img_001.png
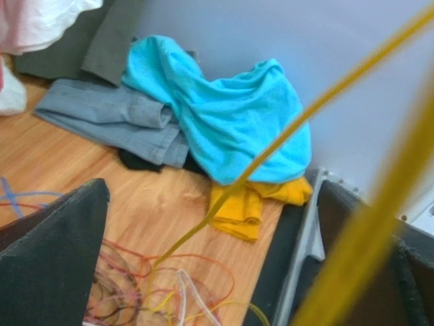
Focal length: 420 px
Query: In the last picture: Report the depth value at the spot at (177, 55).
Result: About 59.8 cm.
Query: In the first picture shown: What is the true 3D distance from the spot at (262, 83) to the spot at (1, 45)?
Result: About 35.8 cm.
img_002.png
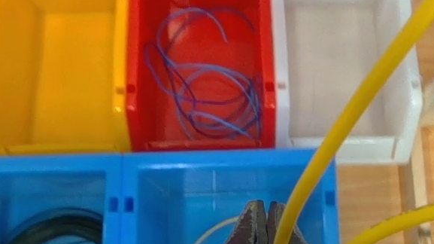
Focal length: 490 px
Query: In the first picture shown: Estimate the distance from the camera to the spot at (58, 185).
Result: About 50.5 cm.
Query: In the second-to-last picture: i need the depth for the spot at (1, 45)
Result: About 35.7 cm.
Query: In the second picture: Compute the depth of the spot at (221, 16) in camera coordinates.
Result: About 50.2 cm.
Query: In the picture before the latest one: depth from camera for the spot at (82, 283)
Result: About 12.1 cm.
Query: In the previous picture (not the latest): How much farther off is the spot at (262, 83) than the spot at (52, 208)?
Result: About 49.4 cm.
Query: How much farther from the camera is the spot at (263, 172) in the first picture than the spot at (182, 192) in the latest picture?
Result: 15.5 cm.
